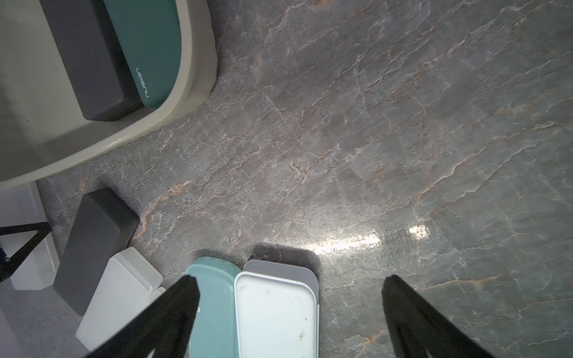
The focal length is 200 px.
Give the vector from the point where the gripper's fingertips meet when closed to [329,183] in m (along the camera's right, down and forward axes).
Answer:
(0.041, -0.043, 0.102)

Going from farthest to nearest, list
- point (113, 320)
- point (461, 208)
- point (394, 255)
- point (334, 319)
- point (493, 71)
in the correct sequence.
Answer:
1. point (113, 320)
2. point (334, 319)
3. point (394, 255)
4. point (461, 208)
5. point (493, 71)

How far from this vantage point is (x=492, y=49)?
5.84 inches

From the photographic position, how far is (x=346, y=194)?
195mm

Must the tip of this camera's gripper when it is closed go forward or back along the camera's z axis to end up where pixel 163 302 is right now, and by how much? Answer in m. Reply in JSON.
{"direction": "back", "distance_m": 0.019}

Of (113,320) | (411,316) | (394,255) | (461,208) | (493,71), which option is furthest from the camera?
(113,320)

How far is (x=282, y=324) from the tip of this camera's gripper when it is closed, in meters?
0.141

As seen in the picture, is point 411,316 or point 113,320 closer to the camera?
point 411,316

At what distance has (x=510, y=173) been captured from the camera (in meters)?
0.159

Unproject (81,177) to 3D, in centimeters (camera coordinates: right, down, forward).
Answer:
(-29.1, 0.4, 28.4)

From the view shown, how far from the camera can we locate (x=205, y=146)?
0.224 meters

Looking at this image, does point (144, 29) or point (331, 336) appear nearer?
point (144, 29)

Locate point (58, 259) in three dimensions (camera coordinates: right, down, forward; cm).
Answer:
(-38.0, 13.0, 33.2)

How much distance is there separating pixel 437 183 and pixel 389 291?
0.127 m

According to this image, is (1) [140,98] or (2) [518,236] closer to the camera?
(2) [518,236]

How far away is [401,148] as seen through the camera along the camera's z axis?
0.576 ft

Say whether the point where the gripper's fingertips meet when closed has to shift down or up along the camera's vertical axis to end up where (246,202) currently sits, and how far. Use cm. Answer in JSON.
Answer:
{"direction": "up", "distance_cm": 2.2}

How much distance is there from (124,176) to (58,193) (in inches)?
5.49

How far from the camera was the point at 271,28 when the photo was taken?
184 millimetres

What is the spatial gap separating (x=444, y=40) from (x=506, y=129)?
8.1 cm

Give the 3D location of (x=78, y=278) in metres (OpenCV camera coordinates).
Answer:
(-0.294, 0.137, 0.282)

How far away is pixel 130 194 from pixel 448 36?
14.64 inches

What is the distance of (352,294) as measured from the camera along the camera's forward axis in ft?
0.699

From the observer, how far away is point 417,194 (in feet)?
0.587

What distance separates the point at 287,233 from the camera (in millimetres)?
219

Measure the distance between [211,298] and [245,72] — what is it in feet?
0.786

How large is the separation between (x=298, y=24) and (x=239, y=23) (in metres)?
0.057
